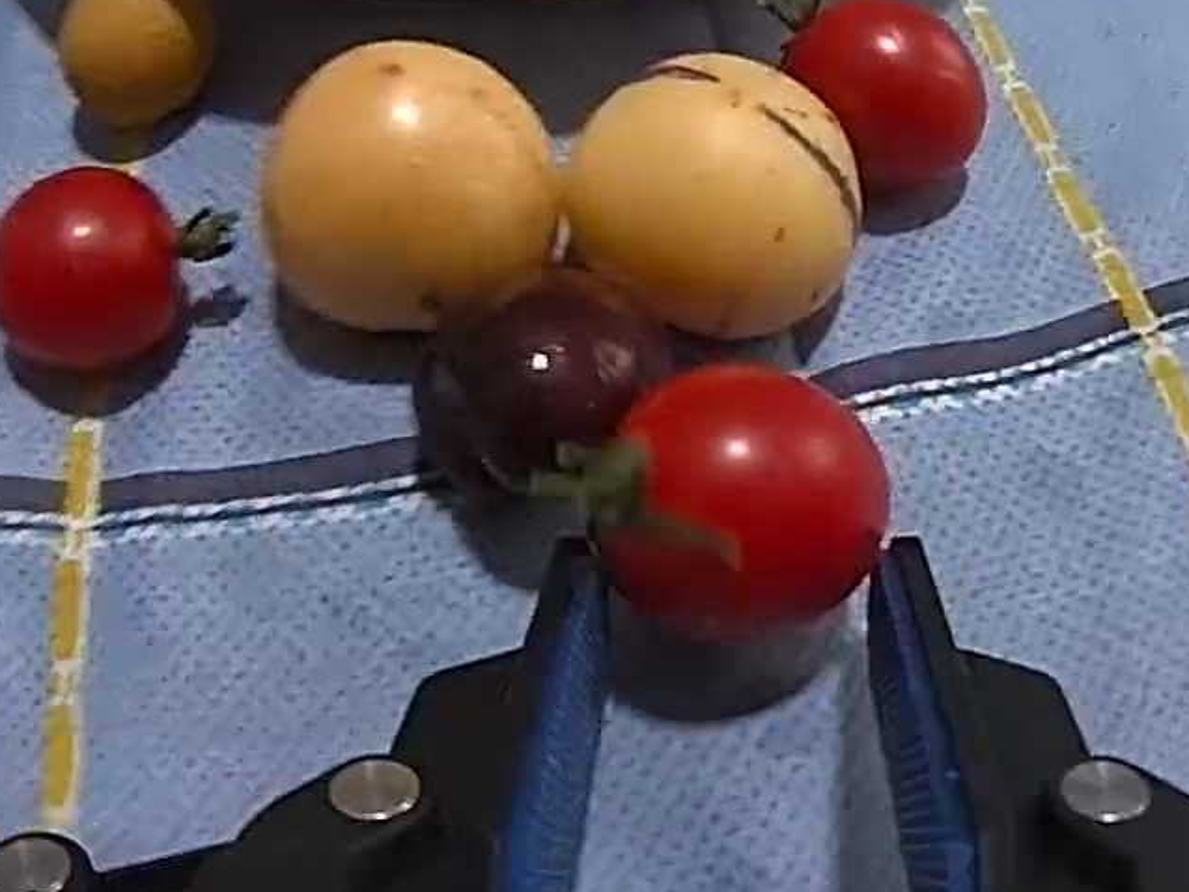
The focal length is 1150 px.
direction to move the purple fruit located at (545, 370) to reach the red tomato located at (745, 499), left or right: right
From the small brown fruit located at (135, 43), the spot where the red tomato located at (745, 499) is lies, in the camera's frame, 9.8 cm right, 6.0 cm down and 5.5 cm back.
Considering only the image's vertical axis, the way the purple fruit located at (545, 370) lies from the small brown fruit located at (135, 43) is down.
